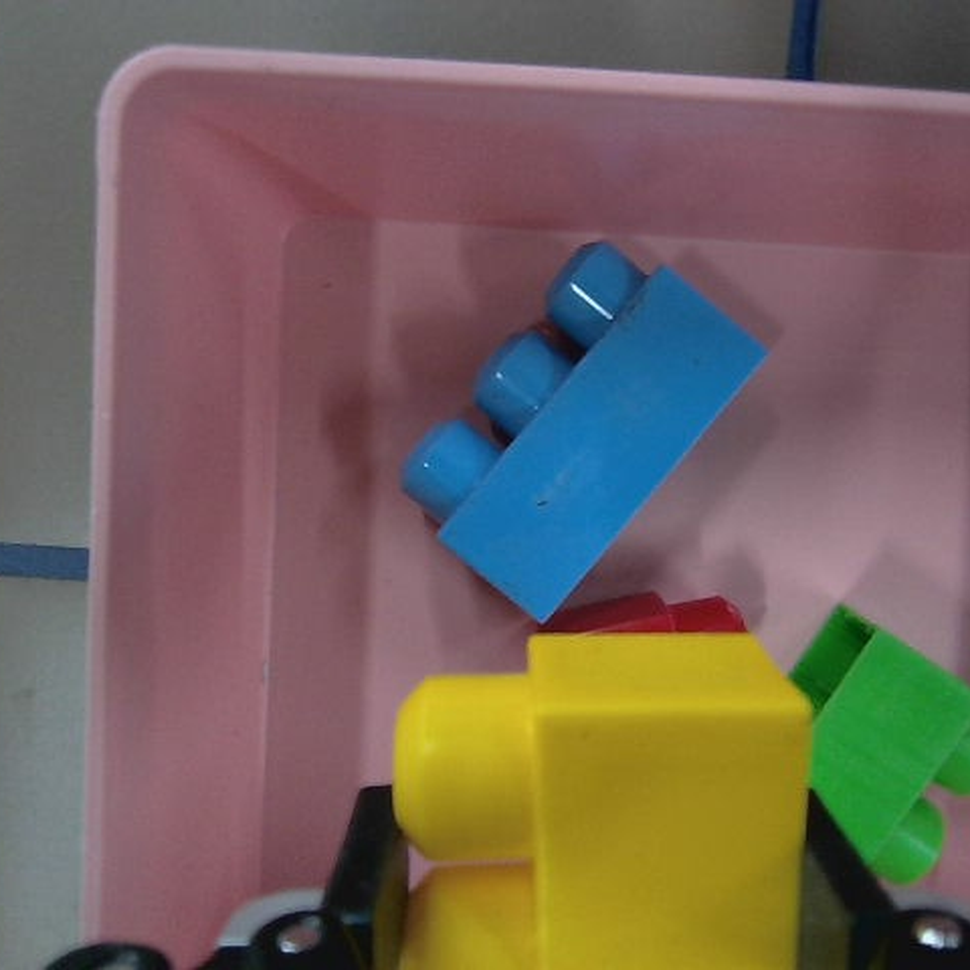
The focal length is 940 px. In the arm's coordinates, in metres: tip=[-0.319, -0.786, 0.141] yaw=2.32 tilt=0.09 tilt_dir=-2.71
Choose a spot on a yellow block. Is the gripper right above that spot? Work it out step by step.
Yellow block: pixel (643, 789)
Spot straight below the gripper: (599, 824)
Gap right in the picture ≈ 0.003 m
Gap up in the picture ≈ 0.019 m
Picture right, in the arm's axes = (cos(yaw), sin(yaw)) = (cos(2.32), sin(2.32)) = (-0.681, 0.732)
Picture up, in the arm's axes = (-sin(yaw), cos(yaw)) = (-0.732, -0.681)
Move = gap right · picture right + gap up · picture up = 0.003 · (-0.681, 0.732) + 0.019 · (-0.732, -0.681) = (-0.016, -0.011) m
Target = tip + move = (-0.319, -0.786) + (-0.016, -0.011) = (-0.335, -0.797) m
Distance to move = √((-0.016)² + (-0.011)²) = 0.019 m
Lined up (within 0.02 m)? 0.019 < 0.02, so yes
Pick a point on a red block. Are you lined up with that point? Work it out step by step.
Red block: pixel (655, 615)
Spot straight below the gripper: (599, 824)
Gap right in the picture ≈ 0.026 m
Gap up in the picture ≈ 0.019 m
Picture right, in the arm's axes = (cos(yaw), sin(yaw)) = (cos(2.32), sin(2.32)) = (-0.681, 0.732)
Picture up, in the arm's axes = (-sin(yaw), cos(yaw)) = (-0.732, -0.681)
Move = gap right · picture right + gap up · picture up = 0.026 · (-0.681, 0.732) + 0.019 · (-0.732, -0.681) = (-0.032, 0.006) m
Target = tip + move = (-0.319, -0.786) + (-0.032, 0.006) = (-0.351, -0.780) m
Distance to move = √((-0.032)² + 0.006²) = 0.033 m
Lined up (within 0.02 m)? 0.033 ≥ 0.02, so no
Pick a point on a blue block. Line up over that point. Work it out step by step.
Blue block: pixel (605, 457)
Spot straight below the gripper: (599, 824)
Gap right in the picture ≈ 0.012 m
Gap up in the picture ≈ 0.063 m
Picture right, in the arm's axes = (cos(yaw), sin(yaw)) = (cos(2.32), sin(2.32)) = (-0.681, 0.732)
Picture up, in the arm's axes = (-sin(yaw), cos(yaw)) = (-0.732, -0.681)
Move = gap right · picture right + gap up · picture up = 0.012 · (-0.681, 0.732) + 0.063 · (-0.732, -0.681) = (-0.054, -0.034) m
Target = tip + move = (-0.319, -0.786) + (-0.054, -0.034) = (-0.373, -0.820) m
Distance to move = √((-0.054)² + (-0.034)²) = 0.064 m
Lined up before the move (within 0.02 m)? 0.064 ≥ 0.02, so no
